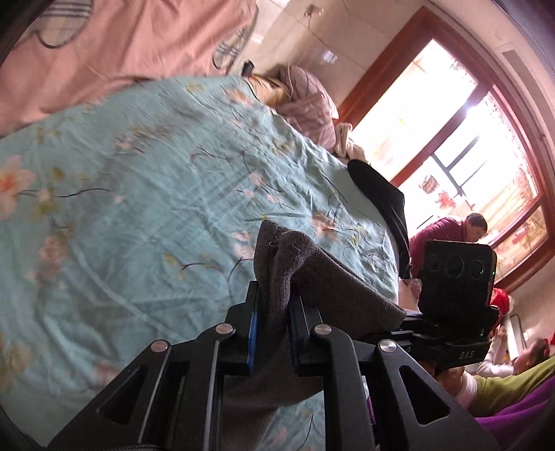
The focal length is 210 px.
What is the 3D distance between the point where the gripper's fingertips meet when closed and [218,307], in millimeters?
115

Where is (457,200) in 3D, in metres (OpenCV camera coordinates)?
(2.829, -0.500, 2.404)

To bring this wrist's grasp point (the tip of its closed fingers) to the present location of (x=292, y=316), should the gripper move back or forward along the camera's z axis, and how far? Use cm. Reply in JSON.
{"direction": "back", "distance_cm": 4.1}

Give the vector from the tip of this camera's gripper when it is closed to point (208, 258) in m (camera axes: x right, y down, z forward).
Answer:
(-0.076, -0.004, 0.111)

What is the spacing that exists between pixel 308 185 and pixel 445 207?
3.380 m

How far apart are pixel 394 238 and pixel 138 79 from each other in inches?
28.09

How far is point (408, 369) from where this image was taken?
52mm

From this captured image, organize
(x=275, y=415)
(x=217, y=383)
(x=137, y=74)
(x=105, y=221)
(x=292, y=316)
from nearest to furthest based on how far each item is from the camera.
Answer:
1. (x=217, y=383)
2. (x=292, y=316)
3. (x=275, y=415)
4. (x=105, y=221)
5. (x=137, y=74)

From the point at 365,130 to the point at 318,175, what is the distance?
1.696 meters

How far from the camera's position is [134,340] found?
0.513 feet

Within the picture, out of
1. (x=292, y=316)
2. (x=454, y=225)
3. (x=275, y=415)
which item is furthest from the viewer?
(x=454, y=225)

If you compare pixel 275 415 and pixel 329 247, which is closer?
pixel 275 415

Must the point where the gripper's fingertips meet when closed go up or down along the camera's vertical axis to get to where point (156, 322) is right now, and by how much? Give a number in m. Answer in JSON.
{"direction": "down", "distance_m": 0.054}

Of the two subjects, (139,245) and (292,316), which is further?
(139,245)

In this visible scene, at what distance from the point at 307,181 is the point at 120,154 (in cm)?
34.6

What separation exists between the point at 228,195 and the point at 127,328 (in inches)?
8.76

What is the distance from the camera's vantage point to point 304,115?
1.097 meters

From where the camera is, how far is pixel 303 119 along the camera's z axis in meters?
1.106

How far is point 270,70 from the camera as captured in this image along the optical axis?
113.8 centimetres

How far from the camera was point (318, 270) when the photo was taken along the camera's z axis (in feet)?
0.366

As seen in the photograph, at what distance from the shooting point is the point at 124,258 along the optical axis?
0.192 metres

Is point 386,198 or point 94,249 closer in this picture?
point 94,249

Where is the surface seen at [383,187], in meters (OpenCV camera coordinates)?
(0.287, -0.120, 0.508)

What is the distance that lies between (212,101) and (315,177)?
0.310 m

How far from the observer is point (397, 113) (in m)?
1.526

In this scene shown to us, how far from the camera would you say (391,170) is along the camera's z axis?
6.420 ft

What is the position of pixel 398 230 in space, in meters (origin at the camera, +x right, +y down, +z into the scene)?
(0.299, -0.006, 0.461)
